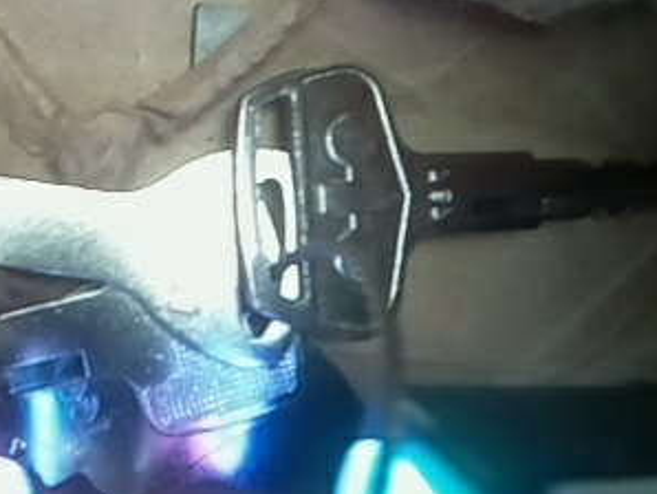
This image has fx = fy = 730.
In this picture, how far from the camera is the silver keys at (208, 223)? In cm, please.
8.0 cm

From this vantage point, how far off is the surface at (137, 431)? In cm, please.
7.9 cm

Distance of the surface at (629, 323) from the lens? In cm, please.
9.6 cm

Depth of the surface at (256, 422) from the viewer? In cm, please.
8.3 cm

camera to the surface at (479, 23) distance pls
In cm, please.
8.4 cm

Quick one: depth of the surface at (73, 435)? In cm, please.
7.6 cm

